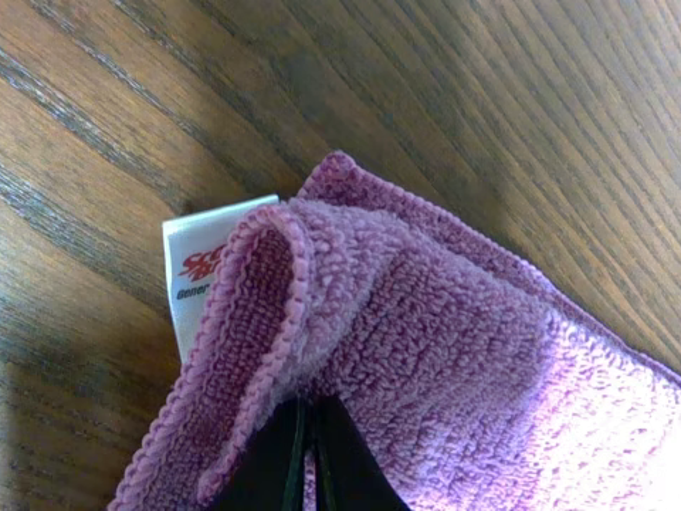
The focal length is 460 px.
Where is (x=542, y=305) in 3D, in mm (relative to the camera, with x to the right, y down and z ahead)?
(52, 13, 123)

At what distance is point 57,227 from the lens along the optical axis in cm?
7.6

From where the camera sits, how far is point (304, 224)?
0.082 metres

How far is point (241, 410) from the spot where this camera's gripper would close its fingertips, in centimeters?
1.8

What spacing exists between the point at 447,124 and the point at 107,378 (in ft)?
0.308

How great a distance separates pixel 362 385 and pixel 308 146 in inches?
2.06

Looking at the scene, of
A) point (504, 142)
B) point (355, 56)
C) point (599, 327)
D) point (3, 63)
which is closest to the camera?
point (3, 63)

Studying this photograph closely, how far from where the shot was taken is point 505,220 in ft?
0.418

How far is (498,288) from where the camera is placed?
11.5 cm

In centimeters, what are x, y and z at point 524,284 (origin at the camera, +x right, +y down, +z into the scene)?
(4.9, 0.8, 12.7)

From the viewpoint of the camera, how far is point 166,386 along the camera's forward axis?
0.088 metres

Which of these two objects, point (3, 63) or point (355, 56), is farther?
point (355, 56)

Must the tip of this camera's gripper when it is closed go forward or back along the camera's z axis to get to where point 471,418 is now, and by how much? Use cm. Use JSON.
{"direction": "forward", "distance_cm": 2.4}

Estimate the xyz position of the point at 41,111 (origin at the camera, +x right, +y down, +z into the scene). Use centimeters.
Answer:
(-5.0, -2.4, 7.3)

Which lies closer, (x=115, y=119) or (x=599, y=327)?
(x=115, y=119)

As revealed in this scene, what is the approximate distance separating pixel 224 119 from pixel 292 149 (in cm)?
1.5

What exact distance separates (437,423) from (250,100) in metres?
0.086

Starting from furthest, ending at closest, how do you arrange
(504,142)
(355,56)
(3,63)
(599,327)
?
1. (599,327)
2. (504,142)
3. (355,56)
4. (3,63)

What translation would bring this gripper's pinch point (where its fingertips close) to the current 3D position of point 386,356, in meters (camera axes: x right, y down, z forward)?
(0.018, -0.012, 0.006)

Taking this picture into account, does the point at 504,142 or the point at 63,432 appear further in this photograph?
the point at 504,142

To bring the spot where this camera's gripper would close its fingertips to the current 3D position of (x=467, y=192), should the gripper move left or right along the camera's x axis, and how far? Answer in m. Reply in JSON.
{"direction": "right", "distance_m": 0.040}

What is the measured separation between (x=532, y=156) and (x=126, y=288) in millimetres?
108

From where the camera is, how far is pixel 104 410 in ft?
0.272

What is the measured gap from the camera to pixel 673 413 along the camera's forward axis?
0.164 m

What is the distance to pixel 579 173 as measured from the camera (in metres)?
0.140

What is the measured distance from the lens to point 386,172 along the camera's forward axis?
107 millimetres

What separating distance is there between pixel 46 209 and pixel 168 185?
21mm
